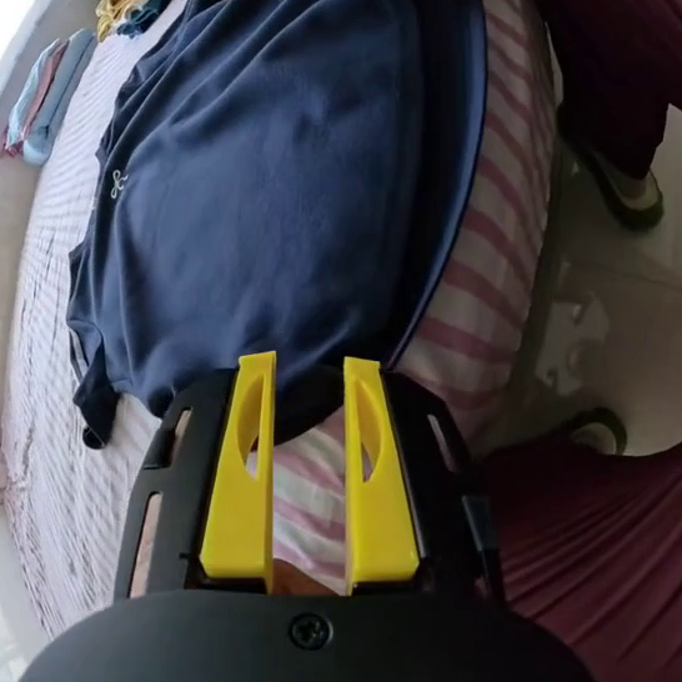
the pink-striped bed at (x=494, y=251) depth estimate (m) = 0.194
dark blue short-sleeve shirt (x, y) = (x=280, y=151)
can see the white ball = No.
